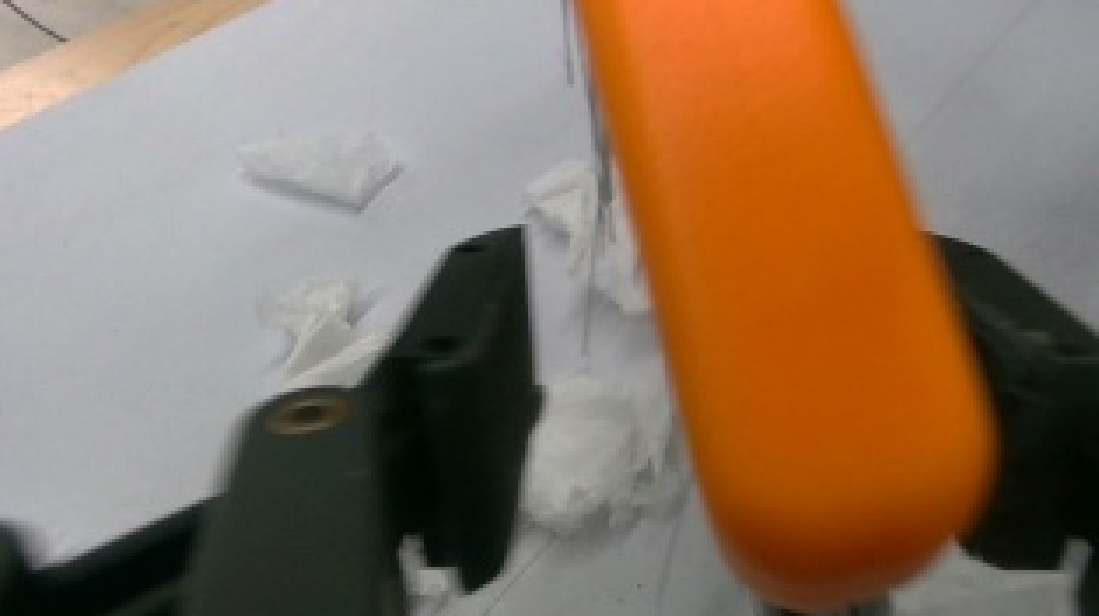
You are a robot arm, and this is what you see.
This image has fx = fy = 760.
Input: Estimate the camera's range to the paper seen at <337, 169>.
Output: about 0.268 metres
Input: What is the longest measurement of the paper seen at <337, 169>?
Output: about 0.051 metres
